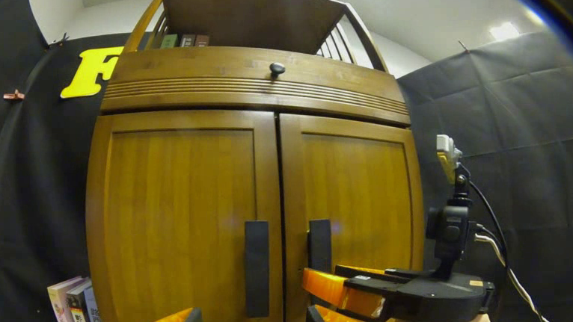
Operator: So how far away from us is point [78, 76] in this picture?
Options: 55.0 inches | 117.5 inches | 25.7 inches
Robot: 25.7 inches
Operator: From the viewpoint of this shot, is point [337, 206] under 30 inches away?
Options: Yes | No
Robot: Yes
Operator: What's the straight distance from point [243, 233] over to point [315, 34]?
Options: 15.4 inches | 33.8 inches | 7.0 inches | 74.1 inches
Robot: 33.8 inches
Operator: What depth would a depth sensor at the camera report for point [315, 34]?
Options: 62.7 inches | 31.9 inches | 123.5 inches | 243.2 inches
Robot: 31.9 inches
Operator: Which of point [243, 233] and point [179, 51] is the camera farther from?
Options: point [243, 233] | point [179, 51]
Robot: point [179, 51]
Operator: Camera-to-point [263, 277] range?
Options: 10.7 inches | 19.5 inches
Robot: 10.7 inches
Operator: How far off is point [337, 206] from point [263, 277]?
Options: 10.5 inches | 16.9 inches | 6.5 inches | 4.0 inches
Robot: 6.5 inches
